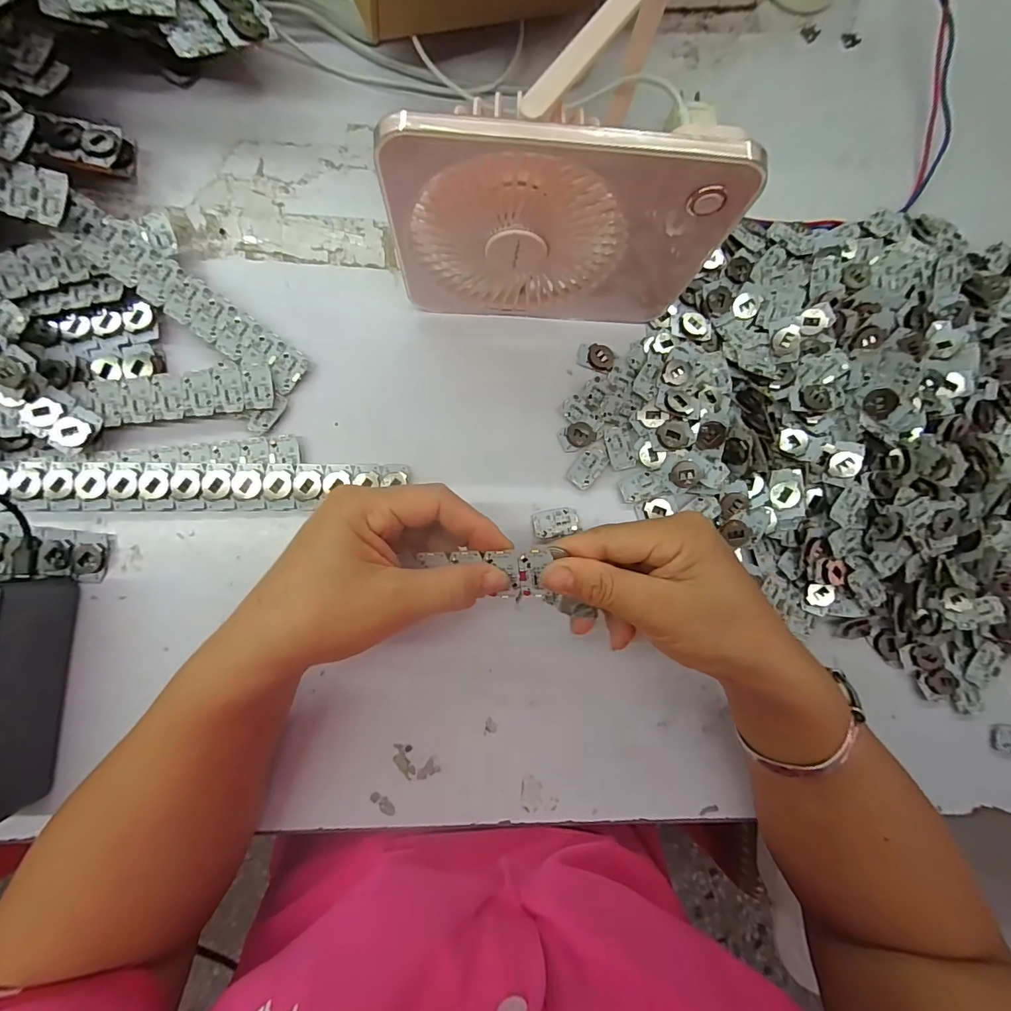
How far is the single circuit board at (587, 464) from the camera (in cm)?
30.3
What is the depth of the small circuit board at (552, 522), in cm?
29.7
